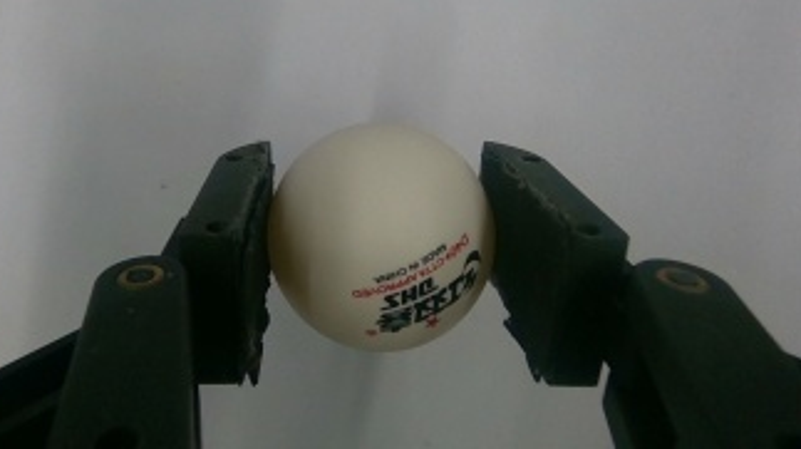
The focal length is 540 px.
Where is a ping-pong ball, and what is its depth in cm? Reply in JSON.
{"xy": [378, 234], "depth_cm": 7.3}
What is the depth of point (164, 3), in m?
0.17
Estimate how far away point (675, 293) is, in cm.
6.2
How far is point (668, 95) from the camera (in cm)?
15.1
